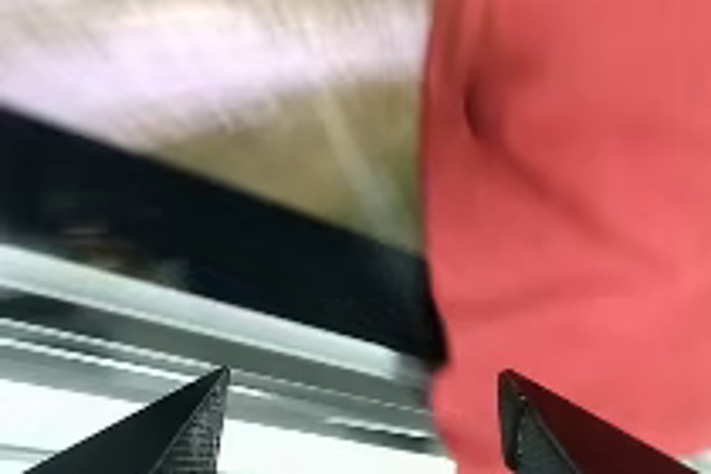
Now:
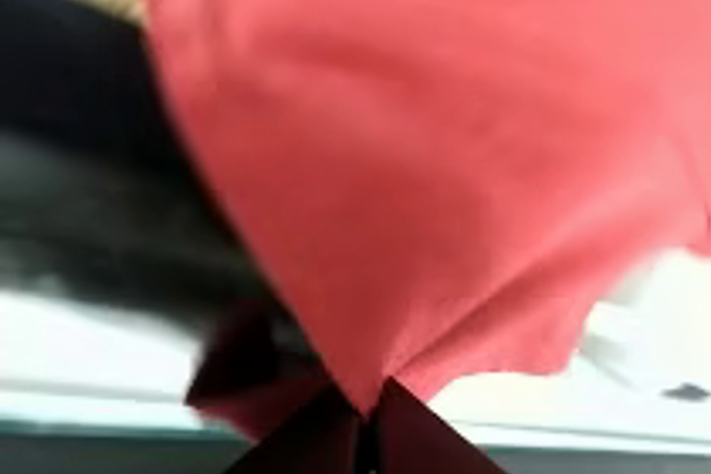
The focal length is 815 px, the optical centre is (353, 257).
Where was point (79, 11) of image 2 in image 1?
[240, 198]
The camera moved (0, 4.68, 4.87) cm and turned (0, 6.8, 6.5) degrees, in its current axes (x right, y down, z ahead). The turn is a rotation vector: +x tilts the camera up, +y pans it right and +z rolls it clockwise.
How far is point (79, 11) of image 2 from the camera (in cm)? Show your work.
In image 1: (240, 198)
Lens distortion: small
With the camera's turn undone = (240, 198) rotated by (0, -6.8, -6.5) degrees = (133, 216)
Shift in y = 216 - 11 = 205 px
Pixels from centre = 216 - 257 = -41 px
Depth = (focal length * move down - pixels from centre * move ahead) / shift = (815 * 4.68 - (-41) * 4.87) / 205 = (3814.2 - (-199.67)) / 205 = 4013.87 / 205 = 19.6 cm
